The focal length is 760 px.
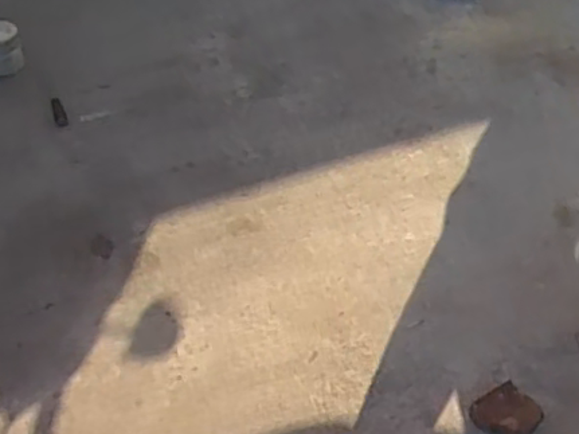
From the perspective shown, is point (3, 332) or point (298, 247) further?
point (298, 247)

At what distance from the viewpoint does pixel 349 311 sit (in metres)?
1.599

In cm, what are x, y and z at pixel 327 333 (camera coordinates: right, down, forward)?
(7.7, 23.7, 155.7)

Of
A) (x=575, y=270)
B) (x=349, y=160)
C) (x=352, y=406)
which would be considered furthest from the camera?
(x=349, y=160)

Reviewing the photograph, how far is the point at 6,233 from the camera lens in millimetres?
1729

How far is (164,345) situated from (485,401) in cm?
63.3

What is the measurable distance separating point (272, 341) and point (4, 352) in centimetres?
50.8

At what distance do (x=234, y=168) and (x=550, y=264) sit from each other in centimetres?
78.5

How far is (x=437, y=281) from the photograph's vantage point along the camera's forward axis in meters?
1.652

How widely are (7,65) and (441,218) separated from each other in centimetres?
117.0

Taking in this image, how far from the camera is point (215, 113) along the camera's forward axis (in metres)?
1.925

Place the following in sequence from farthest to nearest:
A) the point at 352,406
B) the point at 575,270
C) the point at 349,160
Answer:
the point at 349,160 → the point at 575,270 → the point at 352,406

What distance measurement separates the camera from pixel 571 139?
1.956 m

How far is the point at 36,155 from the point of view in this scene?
1.887 meters

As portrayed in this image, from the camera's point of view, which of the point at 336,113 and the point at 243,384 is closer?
the point at 243,384

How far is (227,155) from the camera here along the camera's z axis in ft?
6.228

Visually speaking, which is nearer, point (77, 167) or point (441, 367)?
point (441, 367)

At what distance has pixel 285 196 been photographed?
1.771 m

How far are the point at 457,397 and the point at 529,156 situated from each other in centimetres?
74.7

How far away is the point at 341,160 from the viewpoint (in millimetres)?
1860

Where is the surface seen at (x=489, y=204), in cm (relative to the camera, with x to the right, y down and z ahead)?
(48.3, -2.9, 181.0)

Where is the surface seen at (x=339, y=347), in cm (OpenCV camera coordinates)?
(10.0, 26.1, 153.8)

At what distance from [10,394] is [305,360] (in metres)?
0.552
